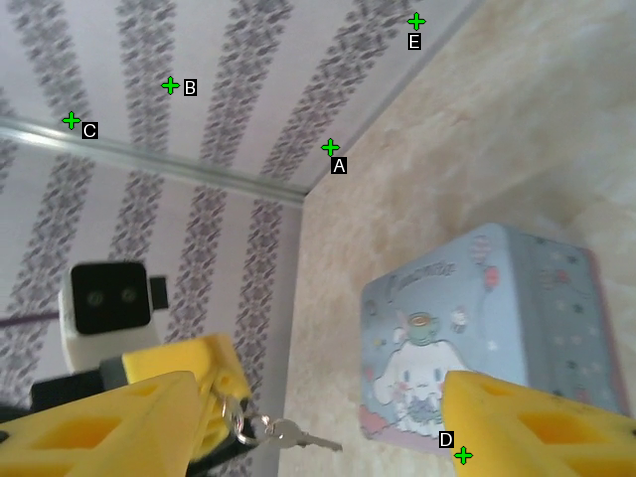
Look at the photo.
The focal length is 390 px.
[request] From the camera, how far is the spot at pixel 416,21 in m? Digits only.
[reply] 0.464
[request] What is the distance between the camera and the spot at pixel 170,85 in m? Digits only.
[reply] 0.621
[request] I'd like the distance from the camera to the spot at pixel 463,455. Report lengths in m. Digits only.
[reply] 0.082
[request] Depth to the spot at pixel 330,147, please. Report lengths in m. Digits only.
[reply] 0.755
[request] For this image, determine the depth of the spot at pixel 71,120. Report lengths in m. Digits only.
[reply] 0.734
